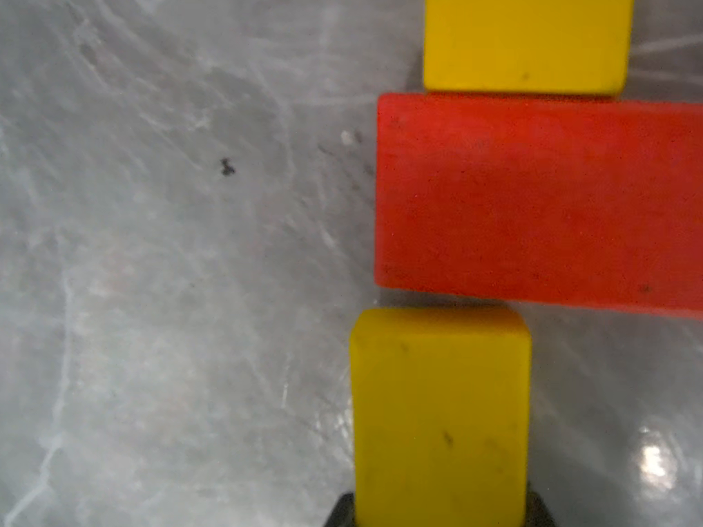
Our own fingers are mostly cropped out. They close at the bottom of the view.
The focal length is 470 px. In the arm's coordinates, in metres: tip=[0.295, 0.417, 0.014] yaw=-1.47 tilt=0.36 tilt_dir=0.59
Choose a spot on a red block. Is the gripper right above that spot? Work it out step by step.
Red block: pixel (576, 202)
Spot straight below the gripper: (422, 522)
Offset right in the picture: about 0.025 m
Offset up in the picture: about 0.062 m
Picture right, in the arm's axes = (cos(yaw), sin(yaw)) = (cos(-1.47), sin(-1.47)) = (0.101, -0.995)
Picture up, in the arm's axes = (-sin(yaw), cos(yaw)) = (0.995, 0.101)
Move = offset right * picture right + offset up * picture up = 0.025 * (0.101, -0.995) + 0.062 * (0.995, 0.101) = (0.064, -0.019) m
Target = tip + move = (0.295, 0.417) + (0.064, -0.019) = (0.359, 0.398) m
Length of the move = sqrt(0.064^2 + (-0.019)^2) = 0.067 m
Lined up (within 0.02 m)? 0.067 >= 0.02, so no
